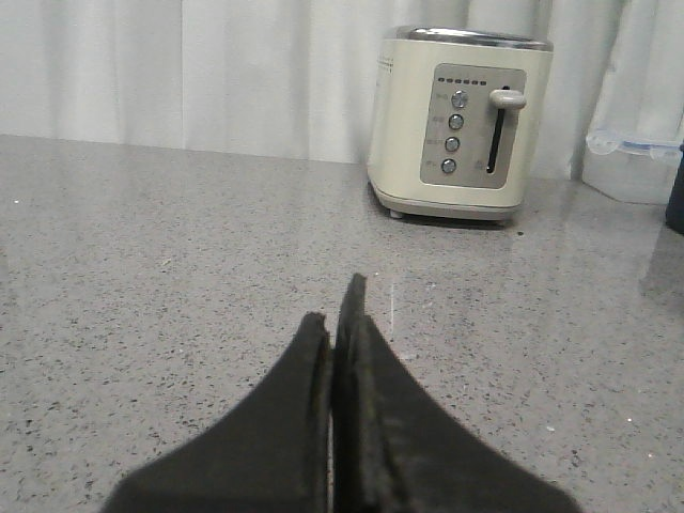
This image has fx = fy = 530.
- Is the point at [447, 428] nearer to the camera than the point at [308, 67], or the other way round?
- the point at [447, 428]
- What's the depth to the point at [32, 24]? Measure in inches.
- 27.2 in
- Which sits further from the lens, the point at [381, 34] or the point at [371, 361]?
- the point at [381, 34]
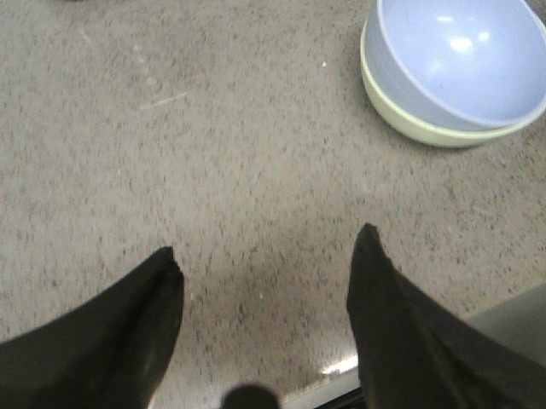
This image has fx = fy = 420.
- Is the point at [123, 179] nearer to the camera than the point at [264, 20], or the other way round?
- the point at [123, 179]
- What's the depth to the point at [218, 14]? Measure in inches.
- 14.7 in
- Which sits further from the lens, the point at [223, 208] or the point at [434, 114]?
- the point at [223, 208]
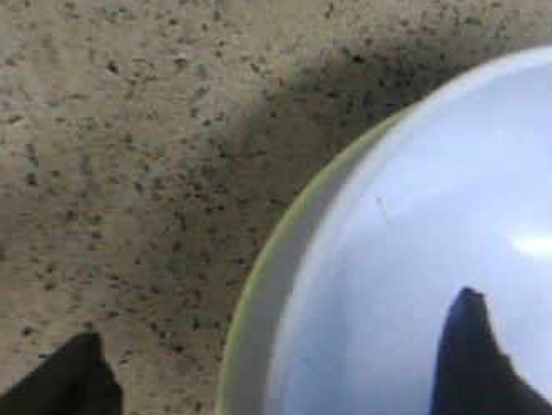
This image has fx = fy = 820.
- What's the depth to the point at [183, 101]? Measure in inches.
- 7.7 in
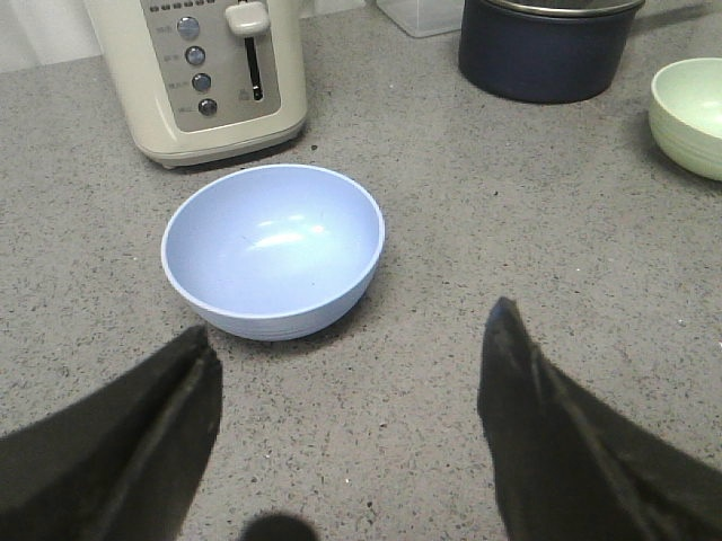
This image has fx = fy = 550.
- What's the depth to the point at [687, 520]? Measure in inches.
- 2.4 in
